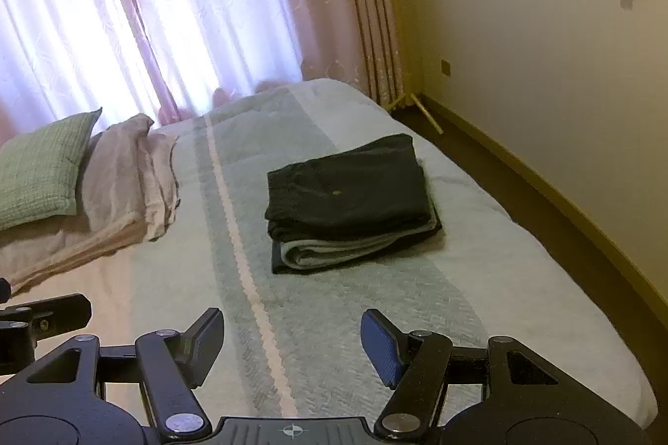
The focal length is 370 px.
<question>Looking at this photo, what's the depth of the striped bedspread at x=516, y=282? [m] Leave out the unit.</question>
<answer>0.568</answer>
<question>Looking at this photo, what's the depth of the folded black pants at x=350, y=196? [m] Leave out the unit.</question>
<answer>0.696</answer>
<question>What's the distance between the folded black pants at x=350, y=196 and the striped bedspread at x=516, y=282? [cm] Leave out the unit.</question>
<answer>35.2</answer>
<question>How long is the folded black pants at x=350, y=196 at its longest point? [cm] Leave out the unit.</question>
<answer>31.1</answer>
